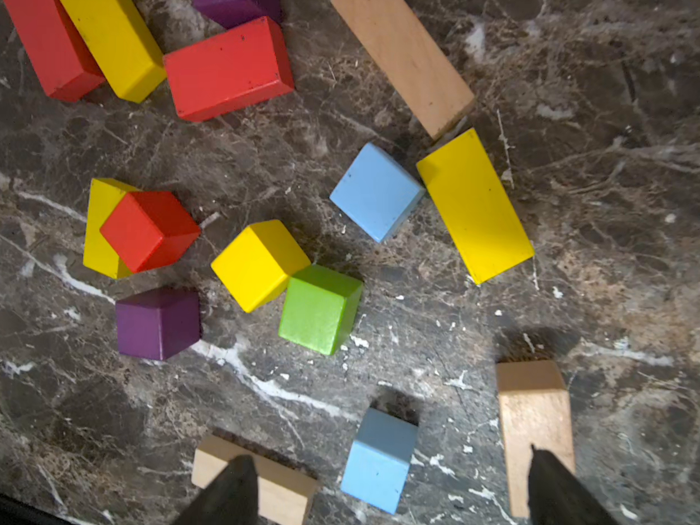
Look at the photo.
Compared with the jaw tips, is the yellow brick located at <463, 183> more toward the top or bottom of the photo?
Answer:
top
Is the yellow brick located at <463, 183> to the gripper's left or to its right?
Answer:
right
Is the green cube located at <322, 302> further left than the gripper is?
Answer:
yes
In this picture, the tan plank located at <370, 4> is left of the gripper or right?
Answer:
left
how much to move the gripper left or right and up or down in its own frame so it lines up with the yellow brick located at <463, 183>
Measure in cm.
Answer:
right 3.0 centimeters, then up 4.1 centimeters
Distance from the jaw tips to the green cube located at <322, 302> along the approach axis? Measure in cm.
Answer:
about 8.7 centimeters
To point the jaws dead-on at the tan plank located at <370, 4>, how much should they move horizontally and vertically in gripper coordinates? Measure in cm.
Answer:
left 1.2 centimeters, then up 10.8 centimeters
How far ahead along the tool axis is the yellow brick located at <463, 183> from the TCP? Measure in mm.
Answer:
about 103 millimeters
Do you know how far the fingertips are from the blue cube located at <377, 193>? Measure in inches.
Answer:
about 4.1 inches
